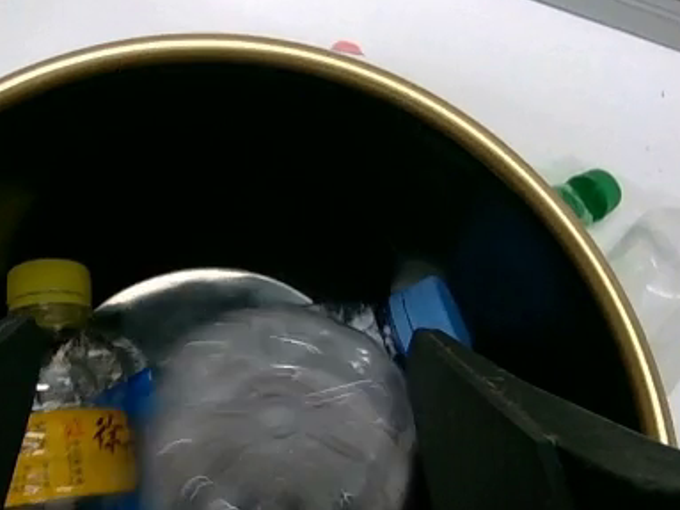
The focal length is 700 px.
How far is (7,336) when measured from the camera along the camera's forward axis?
0.413ft

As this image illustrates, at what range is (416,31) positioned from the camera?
49.3 centimetres

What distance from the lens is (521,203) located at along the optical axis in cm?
18.9

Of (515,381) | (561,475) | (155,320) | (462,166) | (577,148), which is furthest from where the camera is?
(577,148)

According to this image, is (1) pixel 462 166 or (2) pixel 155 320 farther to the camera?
(2) pixel 155 320

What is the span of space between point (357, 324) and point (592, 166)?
11.51 inches

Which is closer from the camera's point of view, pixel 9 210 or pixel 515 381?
pixel 515 381

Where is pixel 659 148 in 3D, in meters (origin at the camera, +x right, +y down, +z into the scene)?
(0.214, -0.072, 0.502)

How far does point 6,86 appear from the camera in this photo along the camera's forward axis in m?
0.164

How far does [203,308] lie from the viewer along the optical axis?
11.47 inches

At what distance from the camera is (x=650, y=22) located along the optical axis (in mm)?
527

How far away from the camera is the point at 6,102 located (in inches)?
6.52

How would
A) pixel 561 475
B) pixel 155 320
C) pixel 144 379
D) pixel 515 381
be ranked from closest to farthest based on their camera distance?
pixel 561 475 < pixel 515 381 < pixel 144 379 < pixel 155 320

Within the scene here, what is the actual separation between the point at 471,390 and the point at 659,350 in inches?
15.74

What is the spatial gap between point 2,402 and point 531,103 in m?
0.438

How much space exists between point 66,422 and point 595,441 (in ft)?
0.620

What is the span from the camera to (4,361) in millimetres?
123

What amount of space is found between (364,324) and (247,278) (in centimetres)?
6.2

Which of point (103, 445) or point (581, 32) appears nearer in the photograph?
point (103, 445)

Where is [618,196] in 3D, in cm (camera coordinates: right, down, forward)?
(17.5, -3.7, 46.8)

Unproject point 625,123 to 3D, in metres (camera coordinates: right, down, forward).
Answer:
(0.193, -0.090, 0.503)

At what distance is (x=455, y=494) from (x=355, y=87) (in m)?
0.108

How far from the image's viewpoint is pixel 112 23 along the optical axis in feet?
1.491
